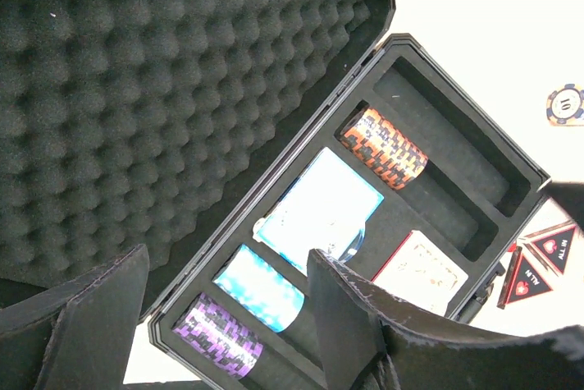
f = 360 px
Prompt: Left/right offset of the case seen at 468,203 with respect to the end effector (metres)?
Response: right 0.209 metres

Prompt: What's the distance to the case seen at 468,203 from the camera position (metres)?
Response: about 0.317 metres

